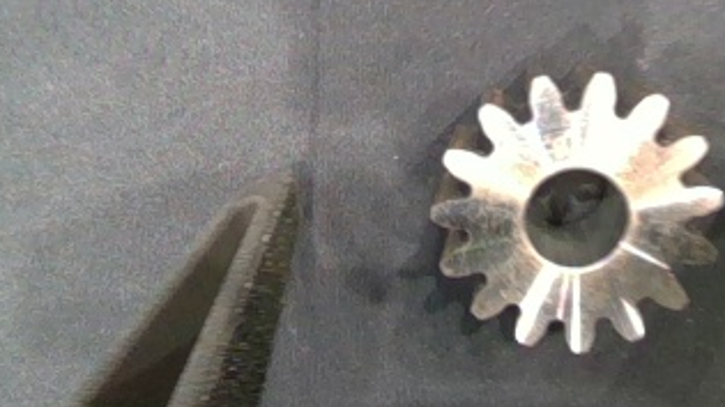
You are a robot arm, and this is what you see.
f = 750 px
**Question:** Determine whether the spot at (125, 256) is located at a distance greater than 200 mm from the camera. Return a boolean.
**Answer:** false

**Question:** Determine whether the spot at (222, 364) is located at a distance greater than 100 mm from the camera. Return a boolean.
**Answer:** false

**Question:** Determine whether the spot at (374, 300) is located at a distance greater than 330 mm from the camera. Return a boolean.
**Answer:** false

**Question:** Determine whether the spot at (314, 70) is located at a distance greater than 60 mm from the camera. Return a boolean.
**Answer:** true

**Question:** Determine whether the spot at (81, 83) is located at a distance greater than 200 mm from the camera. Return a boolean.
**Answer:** false

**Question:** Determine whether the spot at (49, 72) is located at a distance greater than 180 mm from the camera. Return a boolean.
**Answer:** false

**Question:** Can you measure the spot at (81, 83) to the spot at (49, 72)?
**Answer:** Somewhere around 6 mm.

